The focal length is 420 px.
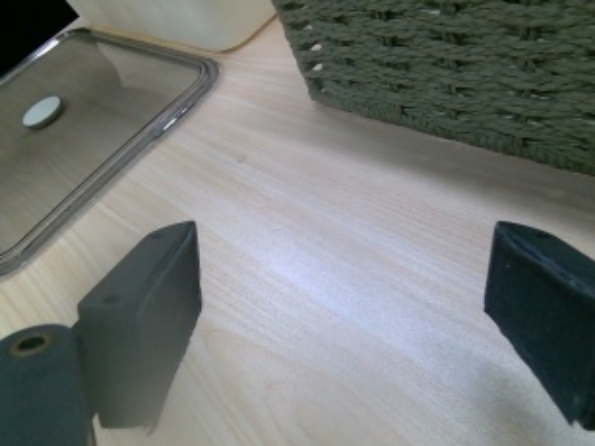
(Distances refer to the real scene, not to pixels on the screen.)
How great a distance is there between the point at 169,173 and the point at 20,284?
103 mm

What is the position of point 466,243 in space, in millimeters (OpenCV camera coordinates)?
(63, 8, 155)

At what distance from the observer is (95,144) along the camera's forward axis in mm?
299

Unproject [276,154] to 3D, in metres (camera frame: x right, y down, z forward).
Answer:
(-0.011, -0.037, 0.224)

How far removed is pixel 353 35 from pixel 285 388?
14.5 centimetres

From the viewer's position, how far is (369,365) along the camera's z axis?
0.465 feet

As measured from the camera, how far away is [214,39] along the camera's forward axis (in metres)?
0.302

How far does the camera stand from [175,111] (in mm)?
284

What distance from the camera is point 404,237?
0.166 meters

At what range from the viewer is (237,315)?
17.3cm

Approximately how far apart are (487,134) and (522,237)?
3.91 inches

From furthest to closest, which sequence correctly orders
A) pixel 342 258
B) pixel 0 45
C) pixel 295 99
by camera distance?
pixel 0 45
pixel 295 99
pixel 342 258

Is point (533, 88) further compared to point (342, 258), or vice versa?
point (342, 258)

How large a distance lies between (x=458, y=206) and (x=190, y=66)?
0.770 ft

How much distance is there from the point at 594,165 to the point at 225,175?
0.544 feet

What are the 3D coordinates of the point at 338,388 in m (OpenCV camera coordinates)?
(0.014, 0.056, 0.141)

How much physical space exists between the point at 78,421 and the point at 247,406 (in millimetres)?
107

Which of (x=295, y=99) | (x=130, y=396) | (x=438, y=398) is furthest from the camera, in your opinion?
(x=295, y=99)

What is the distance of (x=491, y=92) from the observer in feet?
0.505

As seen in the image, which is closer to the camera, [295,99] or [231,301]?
[231,301]

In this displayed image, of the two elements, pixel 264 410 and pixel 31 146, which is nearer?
pixel 264 410

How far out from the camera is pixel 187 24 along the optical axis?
304 millimetres

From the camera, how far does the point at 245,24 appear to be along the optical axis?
301mm
